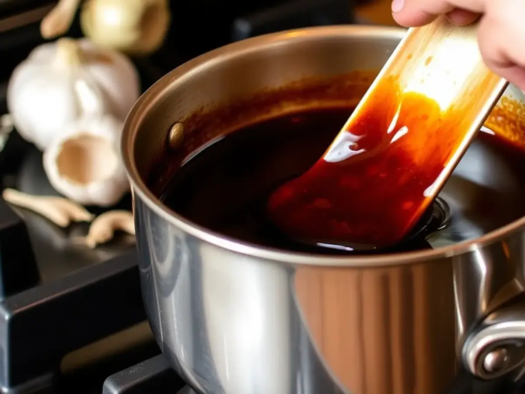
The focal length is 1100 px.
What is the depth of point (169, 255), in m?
0.45
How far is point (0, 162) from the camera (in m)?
0.68
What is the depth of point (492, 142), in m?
0.58
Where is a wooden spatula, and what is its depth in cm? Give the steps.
Location: (394, 145)
Endpoints: (312, 241), (476, 25)
Size in pixels = sqrt((476 - 312)^2 + (241 - 25)^2) = 271 px
Actual size: about 13.0 cm
Distance from the camera = focal length * actual size / size in pixels = 1100 * 13.0 / 271 = 52.8 cm
